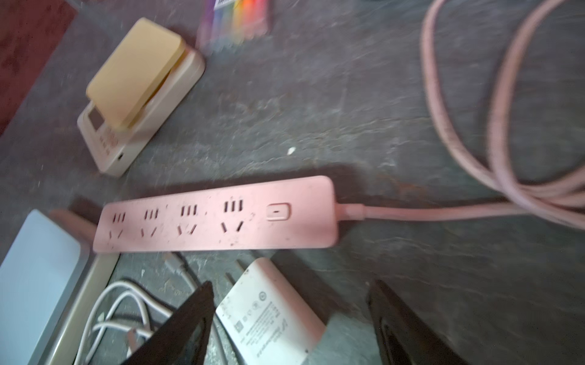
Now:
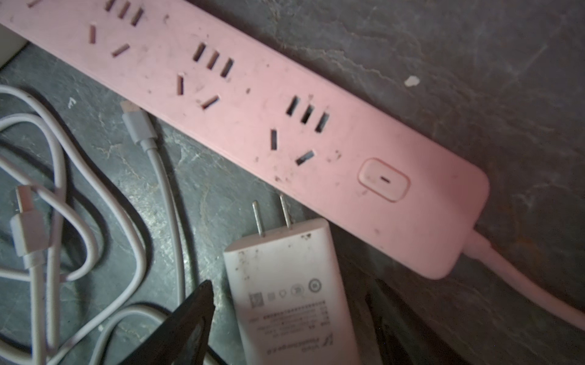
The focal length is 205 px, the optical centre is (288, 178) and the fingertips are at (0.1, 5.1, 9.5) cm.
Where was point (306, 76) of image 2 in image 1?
[227, 190]
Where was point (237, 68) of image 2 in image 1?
[198, 207]
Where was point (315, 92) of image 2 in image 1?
[232, 194]
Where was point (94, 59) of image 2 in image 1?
[145, 242]
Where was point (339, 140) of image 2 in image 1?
[251, 207]
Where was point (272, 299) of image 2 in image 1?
[246, 320]
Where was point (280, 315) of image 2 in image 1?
[253, 327]
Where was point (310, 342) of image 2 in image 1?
[276, 333]
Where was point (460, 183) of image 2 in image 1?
[314, 188]
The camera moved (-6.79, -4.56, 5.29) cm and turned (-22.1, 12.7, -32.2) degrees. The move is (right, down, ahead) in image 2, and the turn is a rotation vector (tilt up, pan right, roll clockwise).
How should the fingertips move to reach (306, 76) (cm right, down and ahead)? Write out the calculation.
In image 1: (227, 190)
Lens distortion: small
Corrected for the turn = (227, 190) rotated by (22.1, -12.7, 32.2) degrees = (195, 53)
Parallax in x = 195 - 306 = -111 px
Pixels from centre = 195 - 288 = -93 px
Depth = (focal length · move right - pixels from centre · move ahead) / parallax = (205 · (-6.79) - (-93) · 5.29) / (-111) = (-1391.95 - (-491.97)) / (-111) = -899.98 / (-111) = 8.1 cm
Right of the camera ≈ 0.7 cm
Down from the camera ≈ -3.8 cm
Offset = (right, down, depth) - fingertips = (0.7, -3.8, 8.1) - (0.1, 5.1, 9.5) = (0.6, -8.9, -1.4) cm
Is that point where the fingertips would close? no
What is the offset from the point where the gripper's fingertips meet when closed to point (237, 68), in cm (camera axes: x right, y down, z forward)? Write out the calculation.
In image 1: (198, 207)
Lens distortion: small
Corrected for the turn = (198, 207) rotated by (22.1, -12.7, 32.2) degrees = (152, 49)
Parallax in x = 152 - 237 = -85 px
Pixels from centre = 152 - 288 = -136 px
Depth = (focal length · move right - pixels from centre · move ahead) / parallax = (205 · (-6.79) - (-136) · 5.29) / (-85) = (-1391.95 - (-719.44)) / (-85) = -672.51 / (-85) = 7.9 cm
Right of the camera ≈ -2.0 cm
Down from the camera ≈ -4.0 cm
Offset = (right, down, depth) - fingertips = (-2.0, -4.0, 7.9) - (0.1, 5.1, 9.5) = (-2.1, -9.1, -1.6) cm
Is that point where the fingertips would close? no
